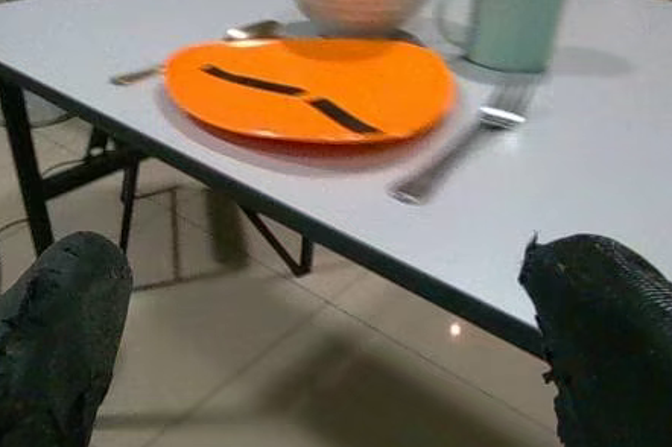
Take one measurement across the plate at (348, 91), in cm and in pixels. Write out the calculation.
Physical size ≈ 20.4 cm
Edge pixels: (169, 91), (455, 91)
Size in pixels = 455 - 169 = 286 px
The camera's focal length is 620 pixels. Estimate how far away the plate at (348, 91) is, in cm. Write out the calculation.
Distance from the camera = focal length · physical size / size in pixels = 620 · 20.4 / 286 = 44.2 cm
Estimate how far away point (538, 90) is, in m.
0.48
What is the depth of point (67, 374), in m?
0.07
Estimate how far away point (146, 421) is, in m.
1.00
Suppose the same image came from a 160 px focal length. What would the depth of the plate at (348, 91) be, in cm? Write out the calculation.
Distance from the camera = focal length · physical size / size in pixels = 160 · 20.4 / 286 = 11.4 cm
